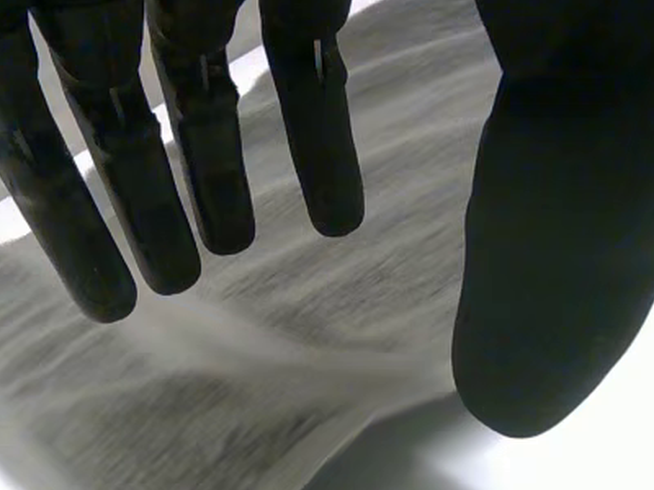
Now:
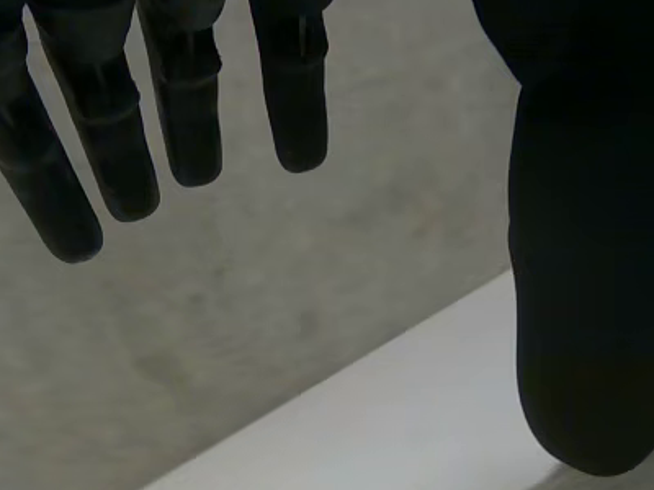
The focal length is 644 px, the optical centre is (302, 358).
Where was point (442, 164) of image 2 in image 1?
out of view
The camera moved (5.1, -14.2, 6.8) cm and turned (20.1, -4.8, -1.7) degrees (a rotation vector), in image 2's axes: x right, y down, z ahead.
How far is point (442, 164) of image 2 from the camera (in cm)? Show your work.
Same point in image 1: out of view, so can't triangulate
Estimated depth: about 85.0 cm
